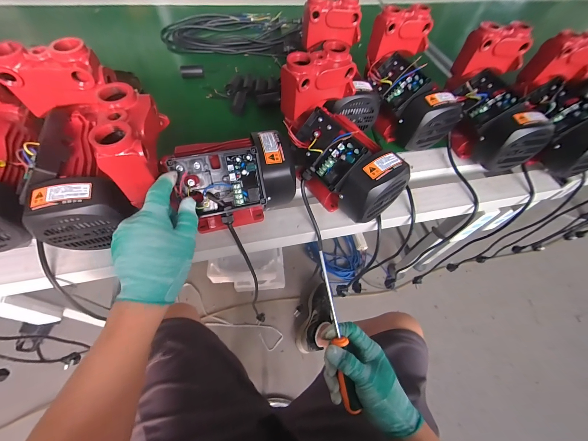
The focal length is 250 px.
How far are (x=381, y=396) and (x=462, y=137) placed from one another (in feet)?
1.816

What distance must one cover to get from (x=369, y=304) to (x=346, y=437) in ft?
2.635

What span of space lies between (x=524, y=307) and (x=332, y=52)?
1.419 m

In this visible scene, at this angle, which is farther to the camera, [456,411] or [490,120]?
[456,411]

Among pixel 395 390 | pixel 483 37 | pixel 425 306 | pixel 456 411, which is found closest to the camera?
pixel 395 390

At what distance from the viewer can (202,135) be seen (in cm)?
56.0

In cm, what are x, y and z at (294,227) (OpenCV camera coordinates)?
(0.0, 1.3, 46.2)

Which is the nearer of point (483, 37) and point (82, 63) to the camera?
point (82, 63)

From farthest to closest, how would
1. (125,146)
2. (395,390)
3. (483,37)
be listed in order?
1. (483,37)
2. (395,390)
3. (125,146)

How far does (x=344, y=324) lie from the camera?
1.230 ft

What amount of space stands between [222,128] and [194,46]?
37.5 centimetres

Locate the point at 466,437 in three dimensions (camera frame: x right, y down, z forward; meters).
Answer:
(0.602, 0.756, 0.867)

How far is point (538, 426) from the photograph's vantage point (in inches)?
33.96

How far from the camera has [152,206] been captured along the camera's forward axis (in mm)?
281

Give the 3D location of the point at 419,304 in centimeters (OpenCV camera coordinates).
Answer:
(55.6, 37.4, 110.7)

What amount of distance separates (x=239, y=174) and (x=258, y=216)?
114 mm

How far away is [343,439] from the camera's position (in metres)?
0.431

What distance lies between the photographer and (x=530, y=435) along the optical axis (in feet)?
2.782

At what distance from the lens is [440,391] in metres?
0.935

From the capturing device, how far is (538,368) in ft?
3.178

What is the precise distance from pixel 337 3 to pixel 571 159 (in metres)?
0.585

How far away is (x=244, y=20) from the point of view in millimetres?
864

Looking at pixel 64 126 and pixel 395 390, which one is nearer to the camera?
pixel 395 390
